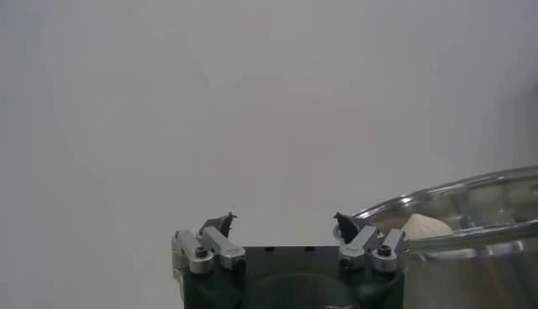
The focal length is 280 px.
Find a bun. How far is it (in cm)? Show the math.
Position in the image: (425, 227)
Edge pixels: (402, 228), (443, 222)
Size in pixels = sqrt((443 - 402)^2 + (228 - 222)^2) = 41 px
Physical size: about 5.4 cm
Distance from the camera = focal length * physical size / size in pixels = 280 * 5.4 / 41 = 36.9 cm
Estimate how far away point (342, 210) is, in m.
0.655
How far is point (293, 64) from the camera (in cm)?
68.0
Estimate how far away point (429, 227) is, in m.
0.369
